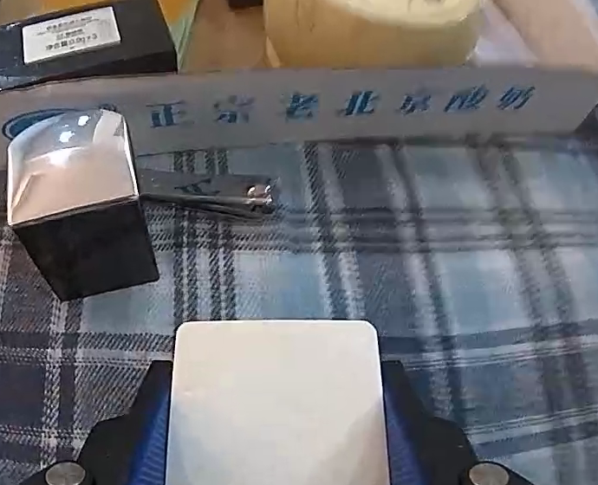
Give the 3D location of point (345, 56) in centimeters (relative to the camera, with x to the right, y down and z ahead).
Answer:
(1.4, -5.3, 14.6)

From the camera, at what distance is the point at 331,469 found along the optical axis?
0.343 feet

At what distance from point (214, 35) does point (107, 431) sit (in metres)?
0.150

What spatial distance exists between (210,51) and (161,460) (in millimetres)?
142

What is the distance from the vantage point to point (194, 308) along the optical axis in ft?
0.456

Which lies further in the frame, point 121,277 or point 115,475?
point 121,277

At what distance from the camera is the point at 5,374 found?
0.404 feet

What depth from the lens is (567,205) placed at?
17.1 centimetres

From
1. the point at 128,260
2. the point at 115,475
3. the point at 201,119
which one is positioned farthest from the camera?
the point at 201,119

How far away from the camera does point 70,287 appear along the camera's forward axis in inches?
5.14

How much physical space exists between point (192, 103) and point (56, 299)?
0.217 feet

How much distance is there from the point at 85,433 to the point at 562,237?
155 millimetres

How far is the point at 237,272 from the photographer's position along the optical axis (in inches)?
5.74

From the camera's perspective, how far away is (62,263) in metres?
0.120

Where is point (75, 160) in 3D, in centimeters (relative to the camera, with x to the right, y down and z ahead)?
(-5.0, -1.9, 11.2)

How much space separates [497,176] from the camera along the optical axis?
174 millimetres

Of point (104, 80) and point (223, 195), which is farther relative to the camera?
point (223, 195)

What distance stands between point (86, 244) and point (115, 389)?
37mm

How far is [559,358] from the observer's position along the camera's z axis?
0.461ft

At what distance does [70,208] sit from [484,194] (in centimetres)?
12.7

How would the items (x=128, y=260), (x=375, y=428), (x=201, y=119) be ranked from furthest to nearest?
(x=201, y=119), (x=128, y=260), (x=375, y=428)

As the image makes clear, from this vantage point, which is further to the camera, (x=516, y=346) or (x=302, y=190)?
(x=302, y=190)

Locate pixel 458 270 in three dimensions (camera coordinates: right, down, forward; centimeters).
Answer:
(4.7, 0.8, 15.3)
